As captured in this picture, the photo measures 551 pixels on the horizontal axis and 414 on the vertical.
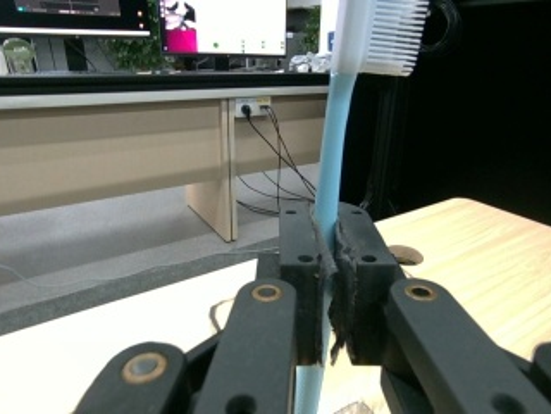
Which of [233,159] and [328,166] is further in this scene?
[233,159]

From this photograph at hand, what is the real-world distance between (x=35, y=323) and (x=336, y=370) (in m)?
1.382

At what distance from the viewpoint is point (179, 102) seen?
1.443m

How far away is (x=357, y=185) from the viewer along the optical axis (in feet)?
4.846

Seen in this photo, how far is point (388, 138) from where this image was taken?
1.336 meters

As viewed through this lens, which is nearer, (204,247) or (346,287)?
(346,287)

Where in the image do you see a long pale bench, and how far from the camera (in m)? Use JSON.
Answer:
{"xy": [99, 163], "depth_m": 1.418}

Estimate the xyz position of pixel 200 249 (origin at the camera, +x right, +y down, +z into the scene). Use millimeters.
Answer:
(-346, 196, 1756)

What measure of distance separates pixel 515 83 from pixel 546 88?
8.3cm

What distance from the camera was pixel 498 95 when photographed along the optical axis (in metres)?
1.089

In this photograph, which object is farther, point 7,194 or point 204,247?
point 204,247

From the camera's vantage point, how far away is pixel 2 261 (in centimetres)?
168.1

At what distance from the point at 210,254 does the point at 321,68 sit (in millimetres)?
1020

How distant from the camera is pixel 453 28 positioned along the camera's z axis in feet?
3.493

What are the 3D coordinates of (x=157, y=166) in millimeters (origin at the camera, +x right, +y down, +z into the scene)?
(-470, -162, 1515)

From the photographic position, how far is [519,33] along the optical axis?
1.011 m

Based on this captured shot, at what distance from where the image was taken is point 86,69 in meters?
1.591

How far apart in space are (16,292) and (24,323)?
0.727ft

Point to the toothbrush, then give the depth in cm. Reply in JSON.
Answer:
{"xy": [328, 173], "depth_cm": 9.5}
